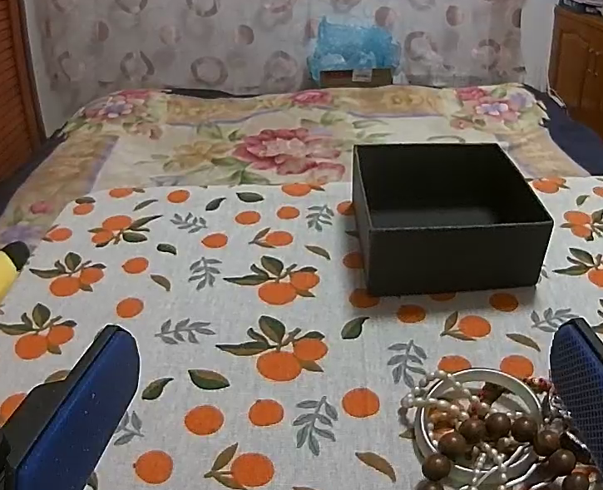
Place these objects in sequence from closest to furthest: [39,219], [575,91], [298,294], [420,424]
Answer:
[420,424]
[298,294]
[39,219]
[575,91]

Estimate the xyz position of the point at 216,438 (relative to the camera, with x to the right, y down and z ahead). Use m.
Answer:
(-0.047, 0.105, 0.261)

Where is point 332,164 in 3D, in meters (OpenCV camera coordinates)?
(0.070, -0.183, 1.155)

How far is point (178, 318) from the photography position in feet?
1.115

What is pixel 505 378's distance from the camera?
0.875 ft

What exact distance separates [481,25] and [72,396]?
232.8 centimetres

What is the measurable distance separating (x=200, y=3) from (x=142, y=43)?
31.4 cm

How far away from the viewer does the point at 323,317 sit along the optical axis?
338 mm

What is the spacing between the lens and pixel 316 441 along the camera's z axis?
0.259 metres

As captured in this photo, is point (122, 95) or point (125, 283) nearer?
point (125, 283)

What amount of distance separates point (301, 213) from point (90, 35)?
79.79 inches

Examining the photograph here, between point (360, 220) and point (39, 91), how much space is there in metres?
2.274

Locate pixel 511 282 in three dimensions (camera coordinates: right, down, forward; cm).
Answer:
(14.9, 2.9, 34.4)

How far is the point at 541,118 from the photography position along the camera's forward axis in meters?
1.363

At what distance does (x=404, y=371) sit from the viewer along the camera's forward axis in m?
0.296

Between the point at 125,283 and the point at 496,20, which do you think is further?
the point at 496,20

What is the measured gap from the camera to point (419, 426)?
0.251 metres

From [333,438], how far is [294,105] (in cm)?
130.8

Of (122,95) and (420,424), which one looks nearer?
(420,424)

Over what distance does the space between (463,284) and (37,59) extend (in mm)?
2323

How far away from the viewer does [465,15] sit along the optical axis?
6.572ft

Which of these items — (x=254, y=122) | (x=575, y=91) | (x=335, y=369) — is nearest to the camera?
(x=335, y=369)

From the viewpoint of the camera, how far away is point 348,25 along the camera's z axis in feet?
6.741
